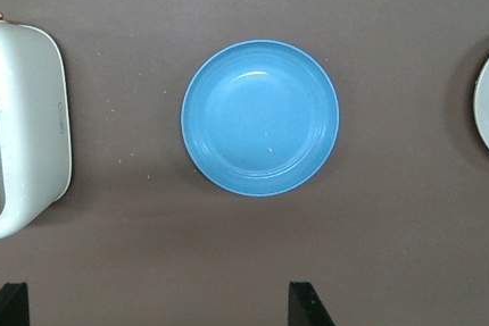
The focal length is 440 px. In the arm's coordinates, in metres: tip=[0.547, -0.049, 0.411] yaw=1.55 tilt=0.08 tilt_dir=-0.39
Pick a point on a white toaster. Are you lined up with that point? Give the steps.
White toaster: at (25, 114)
Where the gripper would land: (188, 124)
Gap right in the image ≈ -0.159 m
Gap up in the image ≈ 0.033 m
Image right, in the arm's axes = (cos(yaw), sin(yaw)) = (cos(1.55), sin(1.55)) = (0.021, 1.000)
Image up, in the arm's axes = (-sin(yaw), cos(yaw)) = (-1.000, 0.021)
Move = gap right · image right + gap up · image up = -0.159 · (0.021, 1.000) + 0.033 · (-1.000, 0.021) = (-0.036, -0.158) m
Goal = tip + move = (0.547, -0.049) + (-0.036, -0.158) = (0.511, -0.207) m
Length of the move = √((-0.036)² + (-0.158)²) = 0.162 m
Lined up (within 0.02 m)? 0.162 ≥ 0.02, so no
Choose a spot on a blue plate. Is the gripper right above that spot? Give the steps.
Blue plate: at (259, 116)
Where the gripper would land: (188, 124)
Gap right in the image ≈ 0.092 m
Gap up in the image ≈ 0.007 m
Image right, in the arm's axes = (cos(yaw), sin(yaw)) = (cos(1.55), sin(1.55)) = (0.021, 1.000)
Image up, in the arm's axes = (-sin(yaw), cos(yaw)) = (-1.000, 0.021)
Move = gap right · image right + gap up · image up = 0.092 · (0.021, 1.000) + 0.007 · (-1.000, 0.021) = (-0.005, 0.092) m
Goal = tip + move = (0.547, -0.049) + (-0.005, 0.092) = (0.542, 0.043) m
Length of the move = √((-0.005)² + 0.092²) = 0.092 m
Lined up (within 0.02 m)? 0.092 ≥ 0.02, so no
